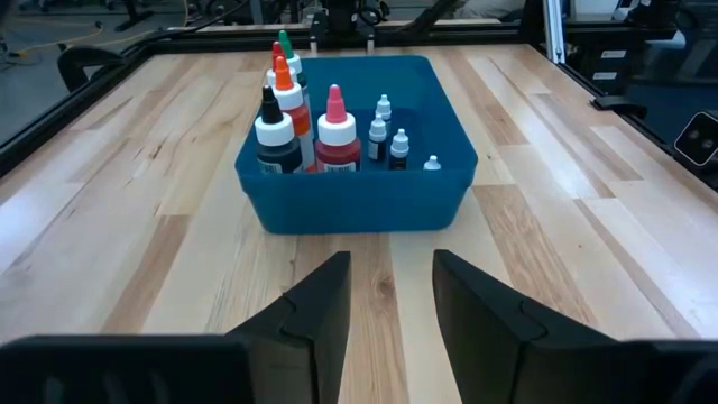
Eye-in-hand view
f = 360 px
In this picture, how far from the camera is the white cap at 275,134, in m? approx. 0.263m
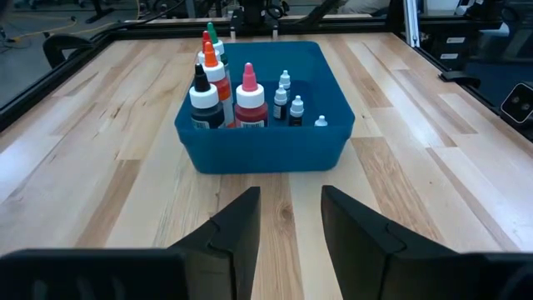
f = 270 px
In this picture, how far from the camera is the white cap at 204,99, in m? approx. 0.263m
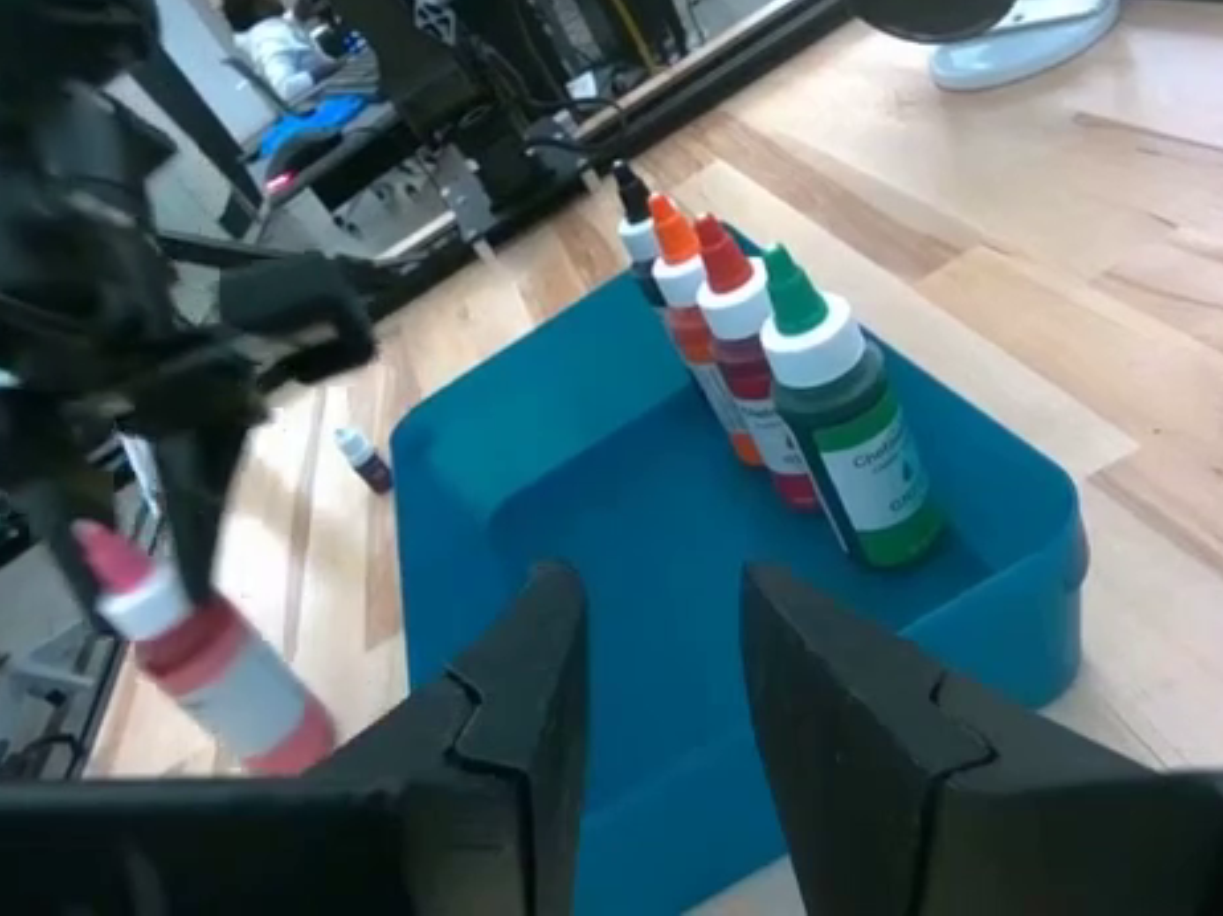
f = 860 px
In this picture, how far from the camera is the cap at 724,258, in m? approx. 0.278m
